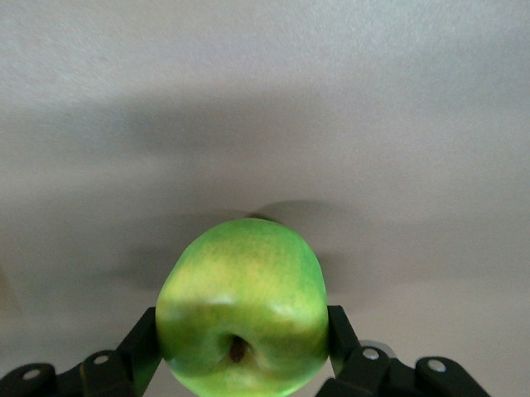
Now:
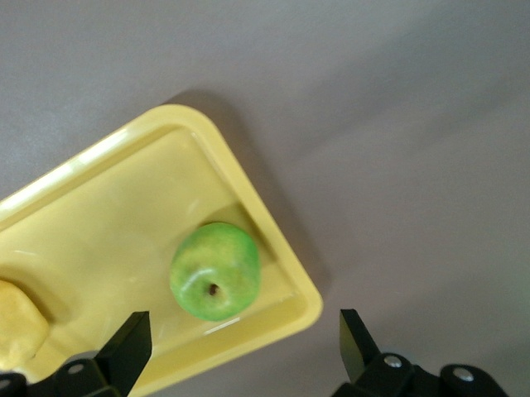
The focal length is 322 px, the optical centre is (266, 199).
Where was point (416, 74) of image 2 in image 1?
[107, 118]
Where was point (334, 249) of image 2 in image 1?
out of view
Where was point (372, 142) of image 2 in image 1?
[39, 189]
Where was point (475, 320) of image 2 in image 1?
out of view
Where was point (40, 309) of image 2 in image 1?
out of view
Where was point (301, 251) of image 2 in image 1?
out of view
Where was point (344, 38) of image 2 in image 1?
out of view
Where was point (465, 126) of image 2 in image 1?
[178, 225]
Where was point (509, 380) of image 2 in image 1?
out of view
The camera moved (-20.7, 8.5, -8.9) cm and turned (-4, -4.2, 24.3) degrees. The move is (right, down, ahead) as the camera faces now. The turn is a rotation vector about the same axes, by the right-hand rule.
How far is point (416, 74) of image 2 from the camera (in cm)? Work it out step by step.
Same point in image 1: (107, 118)
Lens distortion: small
Corrected for the turn = (107, 118) rotated by (4, 4.2, -24.3) degrees = (110, 164)
Shift in x = 110 − 416 = -306 px
Pixels from centre = 110 − 266 = -156 px
Depth = (focal length × move right − pixels from centre × move ahead) ÷ shift = (322 × (-20.7) − (-156) × (-8.9)) ÷ (-306) = (-6665.4 − 1388.4) ÷ (-306) = -8053.8 ÷ (-306) = 26.3 cm
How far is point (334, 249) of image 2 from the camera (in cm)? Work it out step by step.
Same point in image 1: out of view, so can't triangulate
Estimated depth ≈ 33.6 cm
